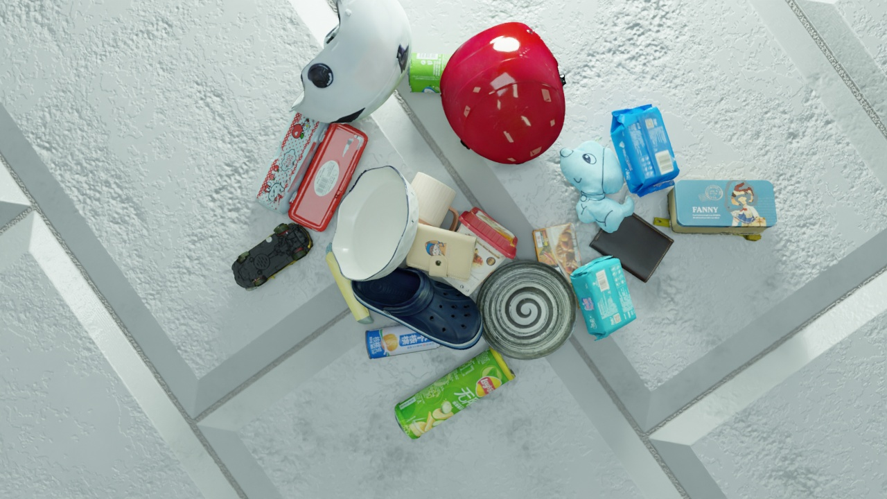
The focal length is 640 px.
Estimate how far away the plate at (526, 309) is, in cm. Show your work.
Edge pixels: (475, 302), (576, 302)
Actual size across the view: about 17.7 cm
Apparent size = 576 - 475 = 101 px
Depth = focal length * actual size / apparent size = 640 * 17.7 / 101 = 112.2 cm
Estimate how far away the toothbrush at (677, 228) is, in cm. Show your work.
Edge pixels: (654, 224), (761, 233)
Actual size across the view: about 19.3 cm
Apparent size = sqrt((761 - 654)^2 + (233 - 224)^2) = 107 px
Depth = focal length * actual size / apparent size = 640 * 19.3 / 107 = 115.4 cm
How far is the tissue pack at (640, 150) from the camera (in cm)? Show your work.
Edge pixels: (630, 108), (657, 190)
Actual size across the view: about 15.2 cm
Apparent size = sqrt((657 - 630)^2 + (190 - 108)^2) = 86 px
Depth = focal length * actual size / apparent size = 640 * 15.2 / 86 = 113.1 cm
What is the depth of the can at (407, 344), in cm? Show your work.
Edge pixels: (368, 356), (440, 345)
Actual size across the view: about 13.1 cm
Apparent size = sqrt((440 - 368)^2 + (356 - 345)^2) = 73 px
Depth = focal length * actual size / apparent size = 640 * 13.1 / 73 = 114.8 cm
